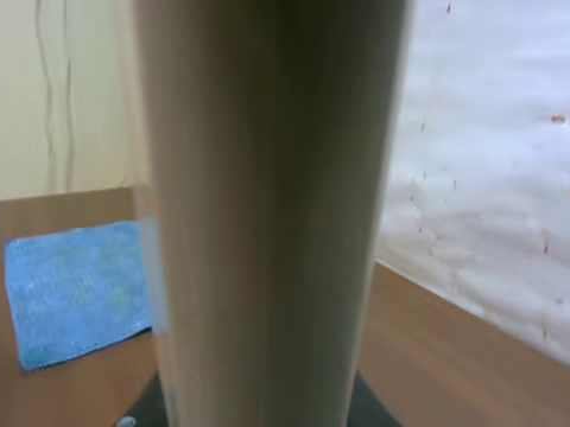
estimated depth of the surface at (121, 263) - 526 mm
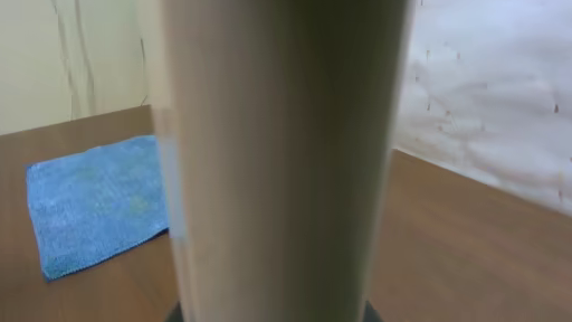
estimated depth of the surface at (143, 216) - 423 mm
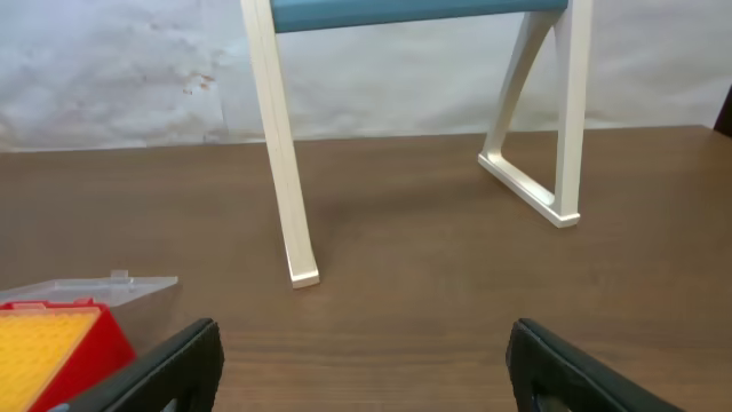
estimated depth of the surface at (543, 258) - 365 mm
